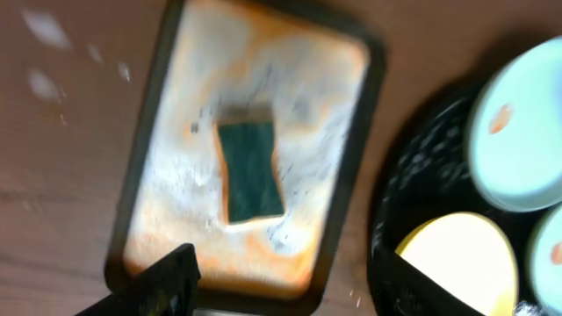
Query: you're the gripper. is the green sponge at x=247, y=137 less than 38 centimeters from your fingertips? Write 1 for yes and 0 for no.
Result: 1
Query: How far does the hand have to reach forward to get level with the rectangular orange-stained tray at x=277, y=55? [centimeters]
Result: Around 20.2 centimeters to go.
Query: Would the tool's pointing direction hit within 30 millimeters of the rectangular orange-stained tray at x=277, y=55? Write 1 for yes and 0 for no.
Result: 0
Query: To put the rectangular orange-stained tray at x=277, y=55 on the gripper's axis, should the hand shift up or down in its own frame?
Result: Move the gripper up.
